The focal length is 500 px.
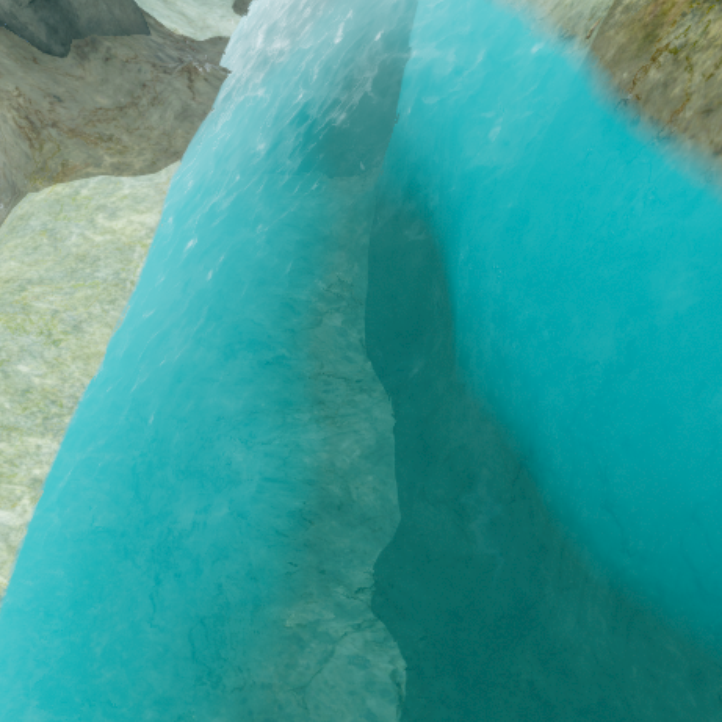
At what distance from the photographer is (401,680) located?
1221cm

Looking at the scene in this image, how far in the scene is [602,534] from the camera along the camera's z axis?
827 cm

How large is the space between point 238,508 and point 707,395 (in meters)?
10.3

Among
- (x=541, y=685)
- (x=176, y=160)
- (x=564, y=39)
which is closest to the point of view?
(x=564, y=39)

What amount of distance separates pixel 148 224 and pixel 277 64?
42.5 ft

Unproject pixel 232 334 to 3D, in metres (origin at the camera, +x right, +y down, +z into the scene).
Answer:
(-4.33, -0.81, 16.82)

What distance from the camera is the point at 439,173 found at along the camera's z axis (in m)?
14.8

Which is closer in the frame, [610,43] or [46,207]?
[610,43]

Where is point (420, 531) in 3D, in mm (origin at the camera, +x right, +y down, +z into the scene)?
(1676, 4895, 13843)

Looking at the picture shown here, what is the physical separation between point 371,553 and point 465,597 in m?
2.86

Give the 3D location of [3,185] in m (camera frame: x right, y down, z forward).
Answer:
(-17.50, -8.43, 24.92)

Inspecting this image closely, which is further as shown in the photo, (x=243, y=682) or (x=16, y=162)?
(x=16, y=162)

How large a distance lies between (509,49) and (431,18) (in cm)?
517

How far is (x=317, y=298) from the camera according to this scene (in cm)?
1880

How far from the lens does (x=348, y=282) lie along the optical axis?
63.8 ft

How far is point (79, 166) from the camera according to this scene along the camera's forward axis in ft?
73.7

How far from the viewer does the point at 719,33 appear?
23.7ft

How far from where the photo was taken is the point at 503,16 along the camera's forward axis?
12331 millimetres

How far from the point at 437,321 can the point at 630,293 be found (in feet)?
29.4

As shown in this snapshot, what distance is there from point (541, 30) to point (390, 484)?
1111 cm

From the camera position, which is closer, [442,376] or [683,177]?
[683,177]

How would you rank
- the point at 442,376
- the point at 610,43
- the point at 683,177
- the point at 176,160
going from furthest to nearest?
1. the point at 176,160
2. the point at 442,376
3. the point at 610,43
4. the point at 683,177

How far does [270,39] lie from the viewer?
28.6 m
